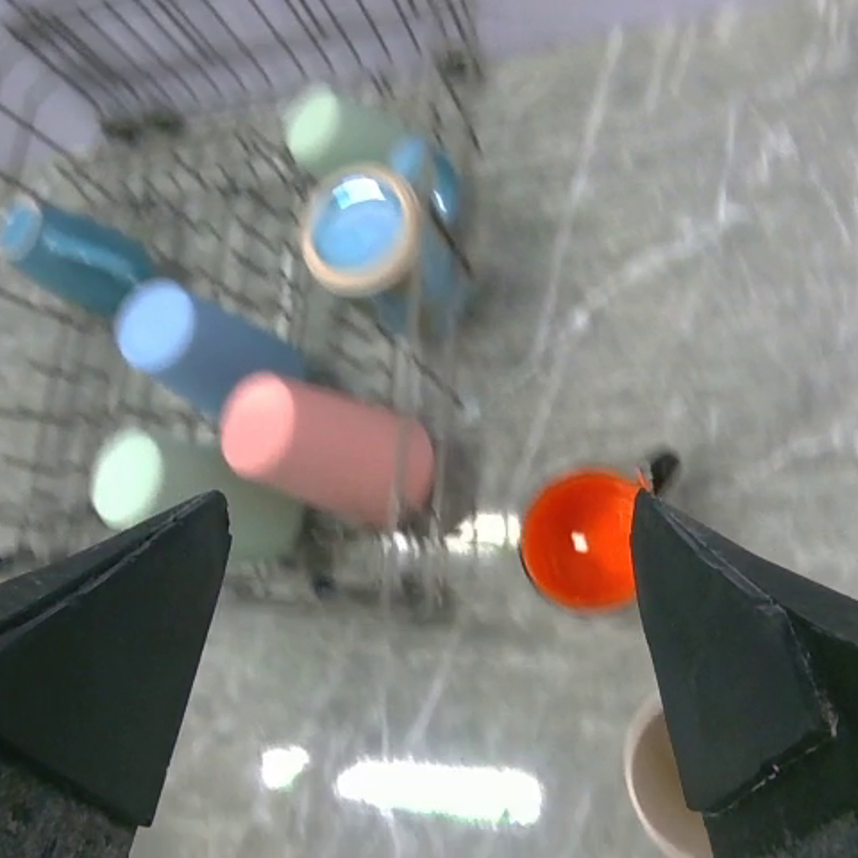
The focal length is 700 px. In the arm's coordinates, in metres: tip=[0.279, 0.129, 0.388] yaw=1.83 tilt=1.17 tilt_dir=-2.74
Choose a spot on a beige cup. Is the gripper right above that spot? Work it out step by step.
Beige cup: at (676, 830)
Going straight down, the gripper lands at: (607, 586)
Error right in the picture ≈ 0.035 m
Error up in the picture ≈ -0.123 m
Picture right, in the arm's axes = (cos(yaw), sin(yaw)) = (cos(1.83), sin(1.83)) = (-0.256, 0.967)
Picture up, in the arm's axes = (-sin(yaw), cos(yaw)) = (-0.967, -0.256)
Move = error right × picture right + error up × picture up = 0.035 × (-0.256, 0.967) + (-0.123) × (-0.967, -0.256) = (0.110, 0.065) m
Target = tip + move = (0.279, 0.129) + (0.110, 0.065) = (0.389, 0.194) m
Distance to move = √(0.110² + 0.065²) = 0.128 m
Lined up (within 0.02 m)? 0.128 ≥ 0.02, so no
